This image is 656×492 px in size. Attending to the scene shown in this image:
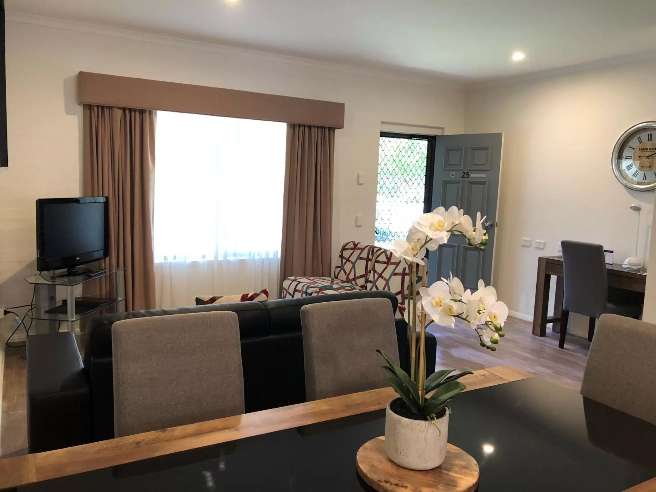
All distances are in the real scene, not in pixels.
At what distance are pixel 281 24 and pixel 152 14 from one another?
96 cm

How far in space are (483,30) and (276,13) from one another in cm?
158

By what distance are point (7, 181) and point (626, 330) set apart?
13.9 feet

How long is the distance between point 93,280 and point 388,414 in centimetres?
371

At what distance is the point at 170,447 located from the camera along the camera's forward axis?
1.23m

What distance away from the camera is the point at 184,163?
15.1 ft

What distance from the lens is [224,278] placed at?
193 inches

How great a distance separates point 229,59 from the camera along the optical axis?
4660 millimetres

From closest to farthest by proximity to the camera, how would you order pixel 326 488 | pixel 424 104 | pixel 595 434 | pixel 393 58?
pixel 326 488
pixel 595 434
pixel 393 58
pixel 424 104

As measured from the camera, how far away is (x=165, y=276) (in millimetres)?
4629

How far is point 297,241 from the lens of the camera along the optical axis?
16.7 ft

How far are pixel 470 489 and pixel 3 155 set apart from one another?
338cm

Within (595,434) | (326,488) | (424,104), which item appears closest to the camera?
(326,488)

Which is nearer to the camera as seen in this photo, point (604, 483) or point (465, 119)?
point (604, 483)

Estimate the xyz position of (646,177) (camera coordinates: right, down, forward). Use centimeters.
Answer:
(274, -59, 430)

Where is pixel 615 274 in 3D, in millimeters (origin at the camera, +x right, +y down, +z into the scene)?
(2400, 236, 4172)

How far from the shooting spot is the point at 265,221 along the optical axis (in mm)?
5055

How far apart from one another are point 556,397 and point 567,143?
13.2 ft

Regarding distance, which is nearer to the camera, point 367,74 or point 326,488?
point 326,488

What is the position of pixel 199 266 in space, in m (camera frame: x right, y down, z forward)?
(-1.23, 0.19, 4.79)

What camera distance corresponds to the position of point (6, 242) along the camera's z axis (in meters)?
3.95

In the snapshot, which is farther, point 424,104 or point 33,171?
point 424,104

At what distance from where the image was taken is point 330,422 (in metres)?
1.39
